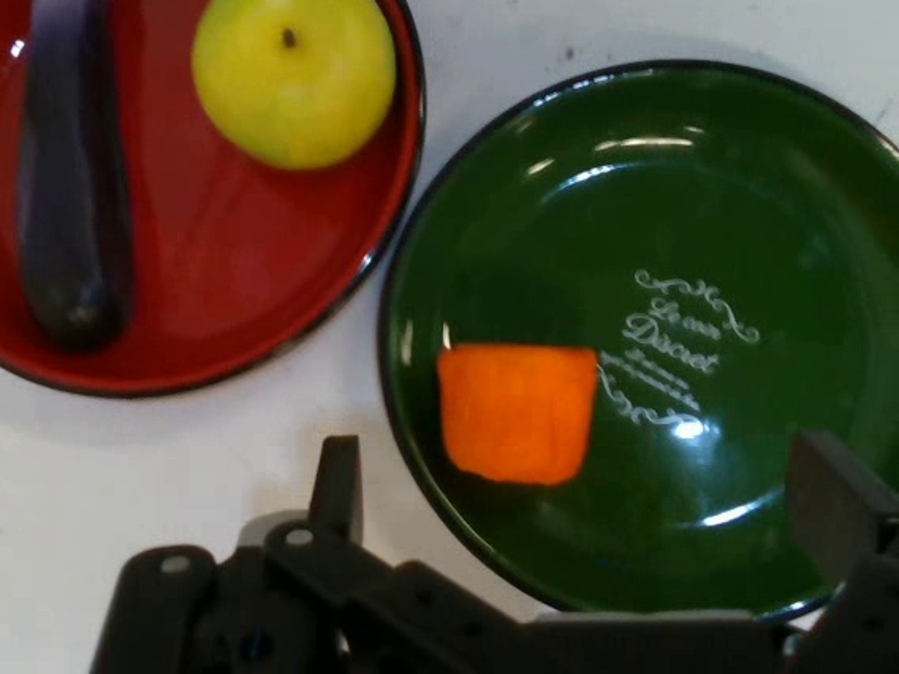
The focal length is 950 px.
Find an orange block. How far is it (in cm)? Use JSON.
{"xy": [518, 413], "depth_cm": 34.6}
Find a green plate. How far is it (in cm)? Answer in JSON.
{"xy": [773, 231], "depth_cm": 40.1}
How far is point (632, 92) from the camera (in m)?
0.401
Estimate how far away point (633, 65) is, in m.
0.396
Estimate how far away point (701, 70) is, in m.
0.392
